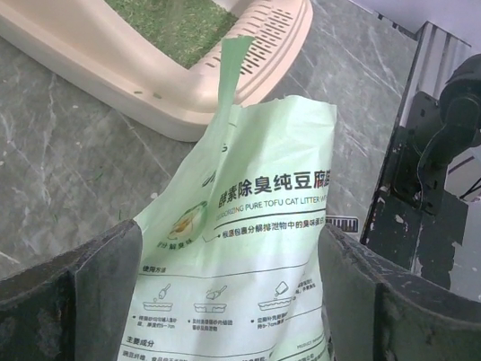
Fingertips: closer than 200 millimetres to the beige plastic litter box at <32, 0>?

no

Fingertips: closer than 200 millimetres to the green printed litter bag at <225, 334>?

yes

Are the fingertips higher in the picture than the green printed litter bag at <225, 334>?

yes

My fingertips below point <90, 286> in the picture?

no

